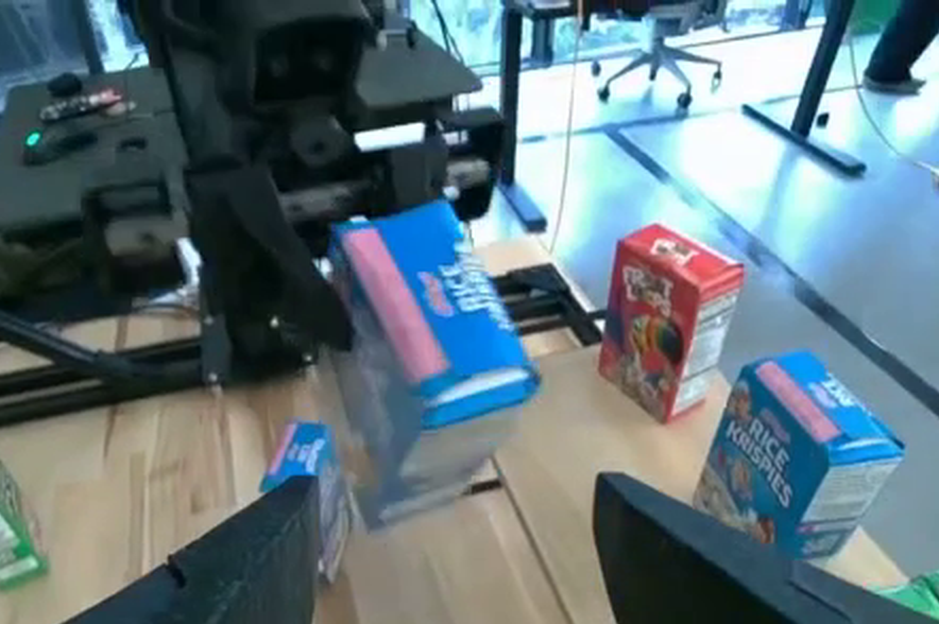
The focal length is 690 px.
Would the gripper, opening to 20 centimetres, be too small for the red box at 676,283? Reply YES or NO.
=> NO
Is it left or right that the red box at 676,283 needs to move in order to be horizontally centred in the image?
=> left
Considering only the vertical axis of the image, is the blue box at 804,457 down or up from the red box at 676,283?
=> down
Would the blue box at 804,457 need to be nudged right or left to be horizontally centred in the image?
=> left
